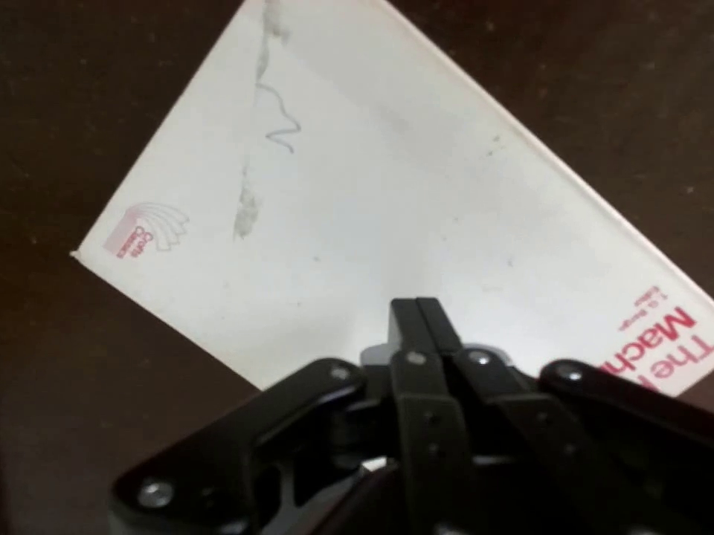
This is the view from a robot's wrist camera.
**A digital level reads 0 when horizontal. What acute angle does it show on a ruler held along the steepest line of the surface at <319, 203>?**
0 degrees

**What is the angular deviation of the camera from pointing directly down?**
21 degrees

